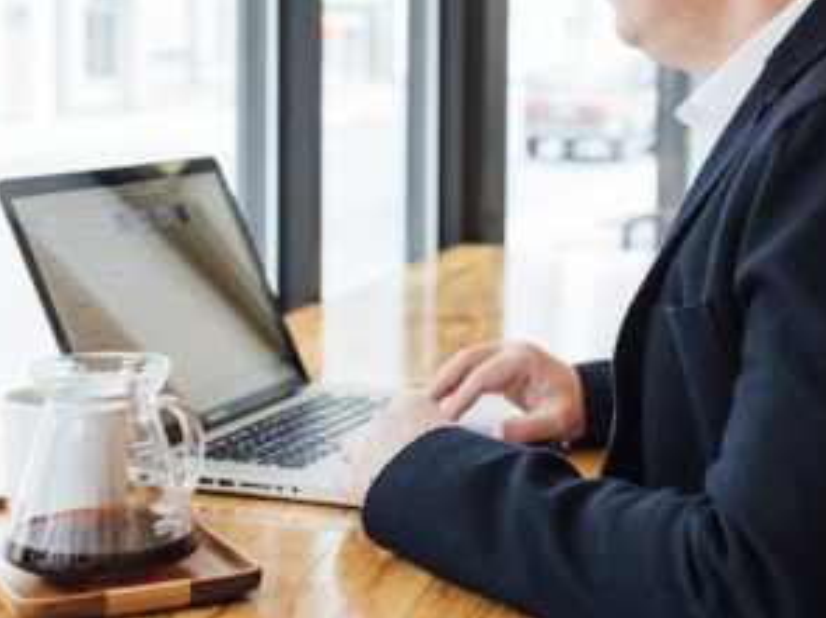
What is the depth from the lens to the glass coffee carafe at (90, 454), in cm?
107.1
